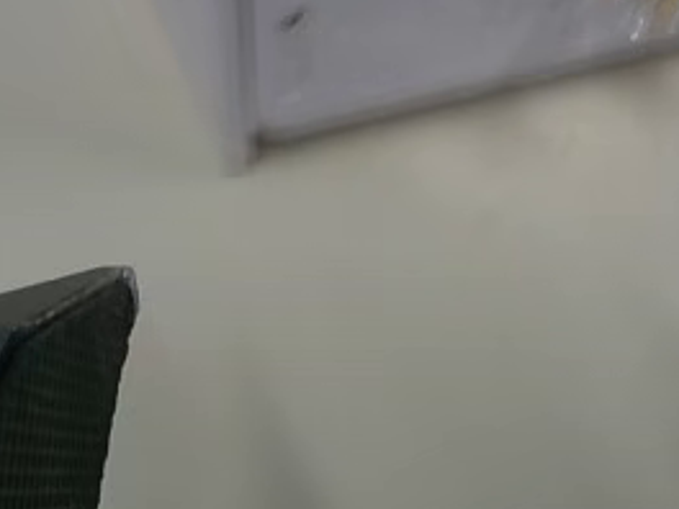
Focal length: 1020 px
**The surface at (492,1) nearer to the lens than the surface at (83,392)?**
No.

**The surface at (106,335) closer than the surface at (258,440)?**
Yes.

**what depth is the surface at (153,16) at
A rough figure will do. Tell me briefly.**
Looks like 23cm.

